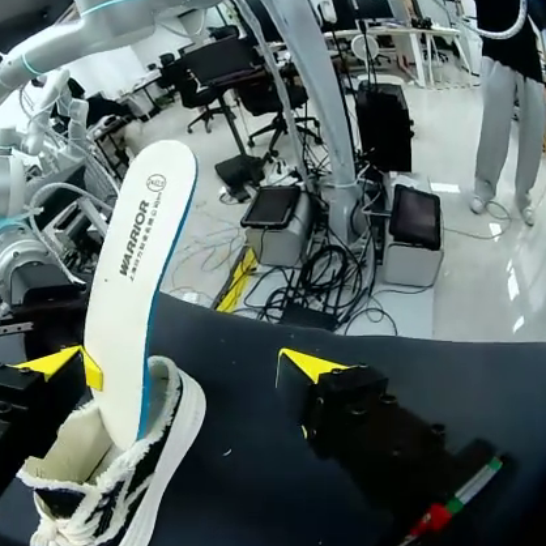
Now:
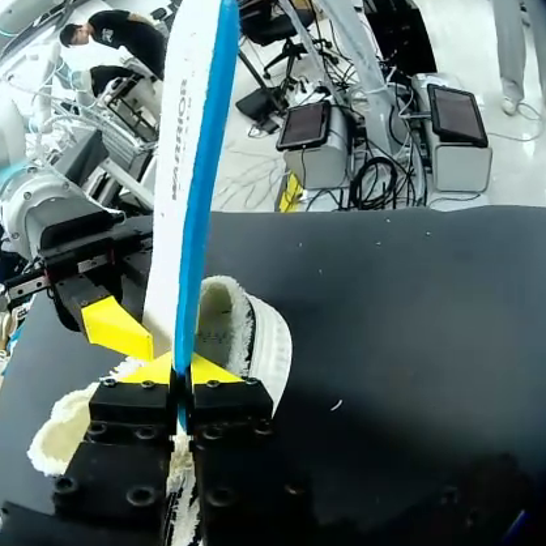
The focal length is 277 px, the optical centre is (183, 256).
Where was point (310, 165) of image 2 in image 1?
[268, 243]
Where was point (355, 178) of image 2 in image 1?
[309, 261]
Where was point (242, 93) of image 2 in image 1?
[222, 158]
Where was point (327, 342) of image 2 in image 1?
[228, 412]
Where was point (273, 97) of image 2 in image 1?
[251, 167]
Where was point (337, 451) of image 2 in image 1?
[226, 483]
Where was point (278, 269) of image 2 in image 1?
[205, 356]
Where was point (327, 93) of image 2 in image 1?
[299, 179]
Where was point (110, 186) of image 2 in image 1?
[80, 218]
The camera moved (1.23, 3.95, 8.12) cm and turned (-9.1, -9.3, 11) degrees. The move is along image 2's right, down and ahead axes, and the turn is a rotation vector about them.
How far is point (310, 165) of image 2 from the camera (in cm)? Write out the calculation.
Same point in image 1: (268, 243)
Lens distortion: too large to triangulate
Depth: about 88.2 cm
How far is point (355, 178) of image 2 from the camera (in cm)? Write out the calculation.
Same point in image 1: (309, 261)
Lens distortion: too large to triangulate
Depth: about 86.5 cm
